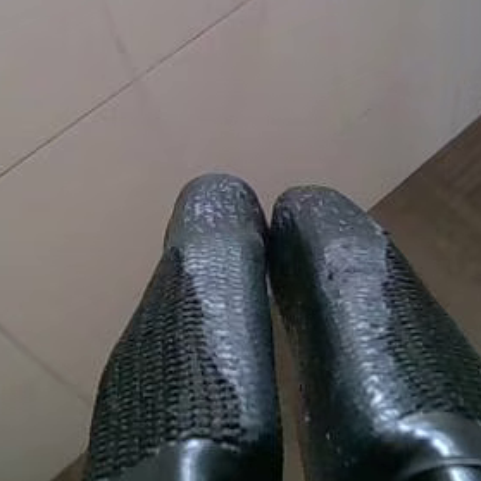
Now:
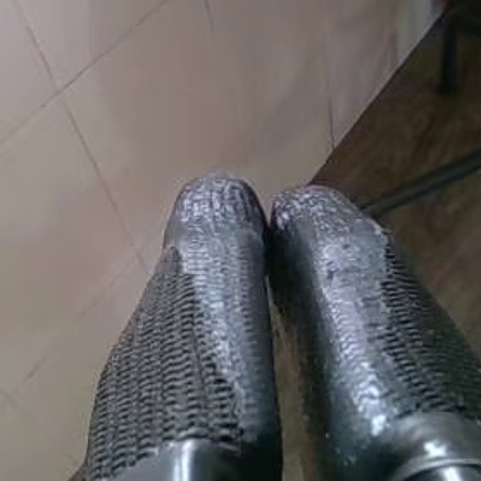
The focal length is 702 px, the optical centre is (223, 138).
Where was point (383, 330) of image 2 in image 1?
on the gripper
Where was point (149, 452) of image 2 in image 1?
on the gripper
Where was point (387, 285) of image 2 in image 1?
on the gripper
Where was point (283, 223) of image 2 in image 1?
on the gripper
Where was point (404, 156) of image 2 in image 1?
out of view
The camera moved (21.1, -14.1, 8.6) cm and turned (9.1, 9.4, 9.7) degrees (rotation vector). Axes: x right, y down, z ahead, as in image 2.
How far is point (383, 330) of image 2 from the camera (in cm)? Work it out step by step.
Match in image 1: it moves with the camera, so can't triangulate
Estimated depth ≈ 6.2 cm
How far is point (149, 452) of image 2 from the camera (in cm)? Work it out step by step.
Match in image 1: it moves with the camera, so can't triangulate
Estimated depth ≈ 5.6 cm
